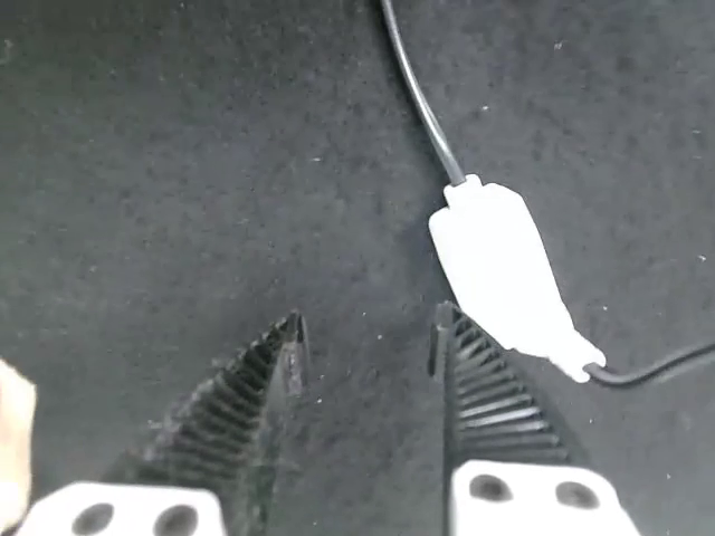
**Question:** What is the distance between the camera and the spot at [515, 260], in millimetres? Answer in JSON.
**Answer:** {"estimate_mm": 158}

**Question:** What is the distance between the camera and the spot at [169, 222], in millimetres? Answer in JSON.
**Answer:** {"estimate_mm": 149}

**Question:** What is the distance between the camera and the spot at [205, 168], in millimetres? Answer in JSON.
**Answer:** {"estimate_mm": 145}

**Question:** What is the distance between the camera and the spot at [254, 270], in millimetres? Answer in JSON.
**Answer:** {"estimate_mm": 161}

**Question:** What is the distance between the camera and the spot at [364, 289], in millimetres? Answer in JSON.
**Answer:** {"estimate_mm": 173}

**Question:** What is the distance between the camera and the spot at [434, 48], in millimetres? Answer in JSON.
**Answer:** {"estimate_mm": 149}

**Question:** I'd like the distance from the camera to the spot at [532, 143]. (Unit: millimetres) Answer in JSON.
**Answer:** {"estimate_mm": 168}

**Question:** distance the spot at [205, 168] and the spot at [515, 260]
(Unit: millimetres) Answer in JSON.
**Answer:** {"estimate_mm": 97}

